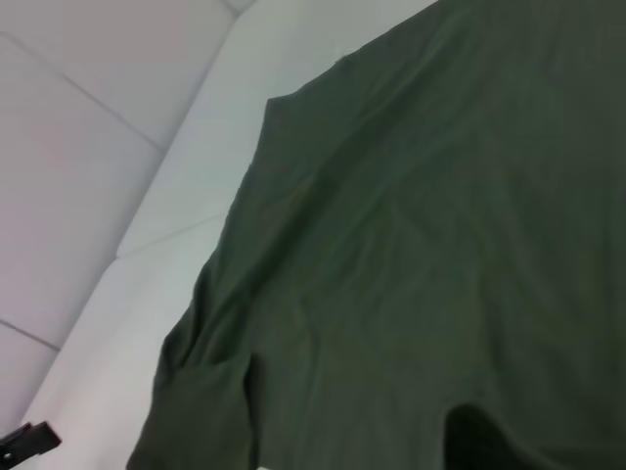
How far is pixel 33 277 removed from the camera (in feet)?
2.935

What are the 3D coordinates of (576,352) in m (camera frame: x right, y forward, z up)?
(0.122, 0.282, -0.053)

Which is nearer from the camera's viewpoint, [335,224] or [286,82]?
[335,224]

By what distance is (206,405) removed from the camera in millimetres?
477

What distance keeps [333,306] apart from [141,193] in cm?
68.6

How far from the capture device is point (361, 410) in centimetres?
36.5

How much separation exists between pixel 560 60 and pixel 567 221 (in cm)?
14.4

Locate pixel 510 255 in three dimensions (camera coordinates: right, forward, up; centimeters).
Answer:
(11.1, 34.6, -0.9)

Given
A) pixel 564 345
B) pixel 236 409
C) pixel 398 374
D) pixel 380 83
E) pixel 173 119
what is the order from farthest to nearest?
pixel 173 119
pixel 380 83
pixel 236 409
pixel 398 374
pixel 564 345

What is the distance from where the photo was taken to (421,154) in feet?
1.543

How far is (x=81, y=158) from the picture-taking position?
3.200 ft

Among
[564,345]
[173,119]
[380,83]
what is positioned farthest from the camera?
[173,119]

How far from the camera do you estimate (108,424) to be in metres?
0.621

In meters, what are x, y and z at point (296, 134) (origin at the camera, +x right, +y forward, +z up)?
(-0.024, 0.677, 0.119)

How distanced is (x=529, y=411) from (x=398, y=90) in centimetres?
34.9

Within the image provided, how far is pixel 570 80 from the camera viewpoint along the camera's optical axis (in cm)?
39.3

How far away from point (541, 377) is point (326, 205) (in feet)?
0.921

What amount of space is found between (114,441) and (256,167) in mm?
334

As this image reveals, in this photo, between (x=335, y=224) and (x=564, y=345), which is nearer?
(x=564, y=345)

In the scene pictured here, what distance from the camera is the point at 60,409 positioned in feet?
2.464

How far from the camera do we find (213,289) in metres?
0.600

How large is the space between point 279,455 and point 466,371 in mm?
149

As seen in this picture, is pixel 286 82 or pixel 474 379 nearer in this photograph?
pixel 474 379
